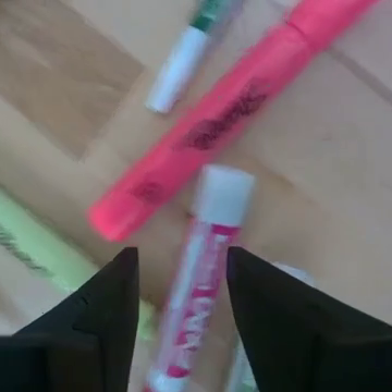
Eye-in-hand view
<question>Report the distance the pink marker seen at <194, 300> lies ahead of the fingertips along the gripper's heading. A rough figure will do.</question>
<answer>1 cm</answer>
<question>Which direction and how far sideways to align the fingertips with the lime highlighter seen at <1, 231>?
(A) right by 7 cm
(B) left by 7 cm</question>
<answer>B</answer>
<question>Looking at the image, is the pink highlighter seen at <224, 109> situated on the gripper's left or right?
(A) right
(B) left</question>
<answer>A</answer>
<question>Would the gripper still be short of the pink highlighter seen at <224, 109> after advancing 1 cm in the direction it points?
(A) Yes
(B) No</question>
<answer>A</answer>
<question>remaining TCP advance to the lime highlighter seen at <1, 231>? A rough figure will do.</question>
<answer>3 cm</answer>
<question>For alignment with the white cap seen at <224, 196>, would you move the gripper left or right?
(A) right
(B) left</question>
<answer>A</answer>
